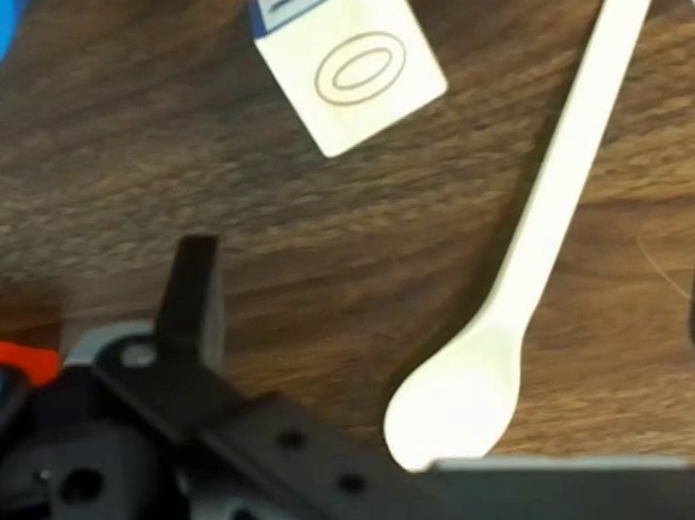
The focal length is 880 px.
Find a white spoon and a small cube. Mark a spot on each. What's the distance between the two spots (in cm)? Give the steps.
White spoon: pixel (454, 400), depth ≈ 25.4 cm
Small cube: pixel (342, 45), depth ≈ 17.2 cm
Difference in the image plane ≈ 9.9 cm
Depth difference = 25.4 - 17.2 = 8.2 cm
Straight-line distance = √(difference in the image plane² + depth difference²) = √(9.9² + 8.2²) = 12.9 cm
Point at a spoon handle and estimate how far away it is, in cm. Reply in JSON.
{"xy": [508, 309], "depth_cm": 23.8}
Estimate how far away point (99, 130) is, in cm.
20.6
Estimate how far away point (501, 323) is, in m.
0.240
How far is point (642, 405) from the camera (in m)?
0.272
